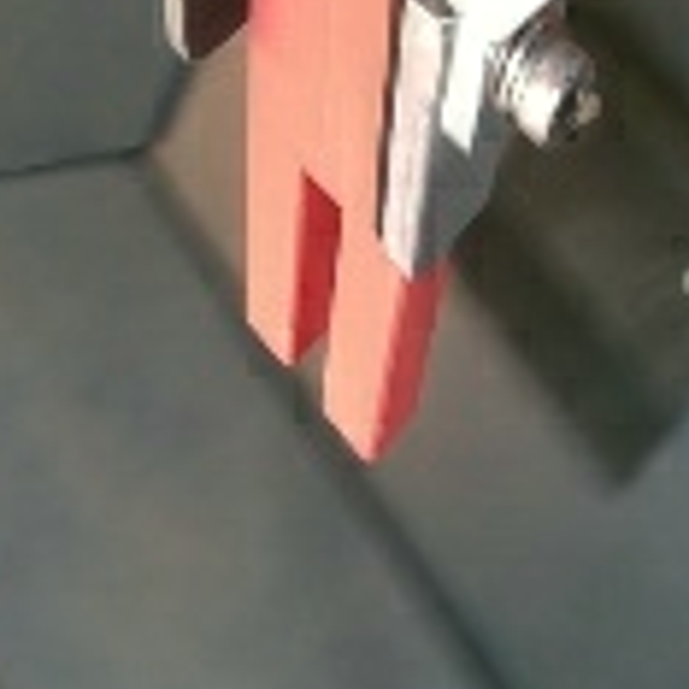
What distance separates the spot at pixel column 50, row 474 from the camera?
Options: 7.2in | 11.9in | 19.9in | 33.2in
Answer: 19.9in
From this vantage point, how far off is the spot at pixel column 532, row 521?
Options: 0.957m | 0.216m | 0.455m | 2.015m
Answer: 0.455m
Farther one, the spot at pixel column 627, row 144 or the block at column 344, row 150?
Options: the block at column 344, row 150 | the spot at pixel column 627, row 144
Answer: the spot at pixel column 627, row 144
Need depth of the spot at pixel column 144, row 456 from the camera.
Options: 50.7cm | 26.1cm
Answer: 50.7cm
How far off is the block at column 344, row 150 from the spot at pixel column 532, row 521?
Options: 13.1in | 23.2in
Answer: 13.1in
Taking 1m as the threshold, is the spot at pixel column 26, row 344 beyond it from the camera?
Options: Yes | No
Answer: No
